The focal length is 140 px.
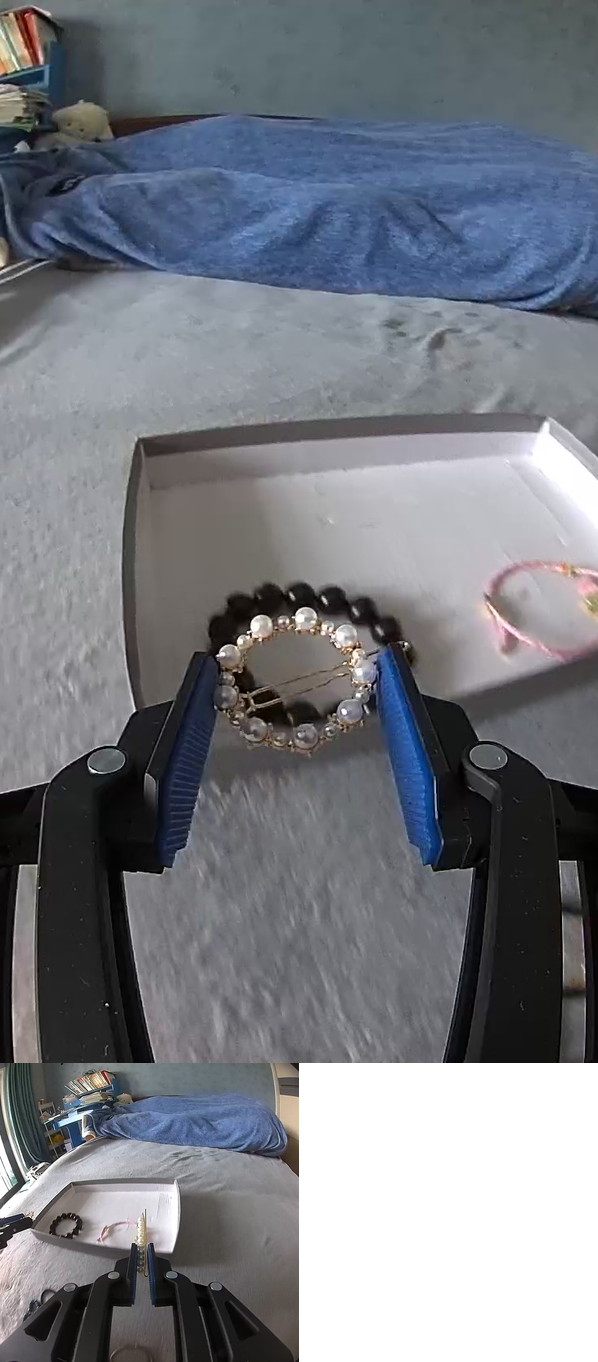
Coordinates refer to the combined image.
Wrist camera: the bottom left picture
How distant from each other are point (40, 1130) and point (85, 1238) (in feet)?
7.034

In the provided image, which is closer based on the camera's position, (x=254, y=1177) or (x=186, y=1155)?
(x=254, y=1177)

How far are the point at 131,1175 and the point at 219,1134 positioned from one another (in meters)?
0.598

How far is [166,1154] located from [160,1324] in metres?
0.564

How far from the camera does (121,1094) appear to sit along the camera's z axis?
1.183m

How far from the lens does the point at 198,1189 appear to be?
34.4 centimetres

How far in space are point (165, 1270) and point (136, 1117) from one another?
0.973 m

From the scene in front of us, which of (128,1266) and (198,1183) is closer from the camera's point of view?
(128,1266)

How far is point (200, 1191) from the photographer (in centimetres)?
33.4

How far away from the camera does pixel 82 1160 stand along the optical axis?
0.592 meters

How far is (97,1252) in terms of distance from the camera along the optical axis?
0.665 ft

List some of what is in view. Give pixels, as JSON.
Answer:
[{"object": "straight pearl hair pin", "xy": [141, 1231]}, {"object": "pink cord bracelet", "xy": [113, 1230]}, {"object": "black bead bracelet", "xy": [66, 1225]}]

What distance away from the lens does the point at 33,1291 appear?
0.151 metres

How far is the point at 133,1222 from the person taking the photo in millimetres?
266

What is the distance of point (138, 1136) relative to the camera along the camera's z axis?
0.804 metres

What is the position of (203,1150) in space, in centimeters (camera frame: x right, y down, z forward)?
(26.6, -30.1, 60.9)

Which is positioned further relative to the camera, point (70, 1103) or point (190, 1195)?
point (70, 1103)

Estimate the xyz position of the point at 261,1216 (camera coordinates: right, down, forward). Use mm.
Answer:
(258, 8, 250)
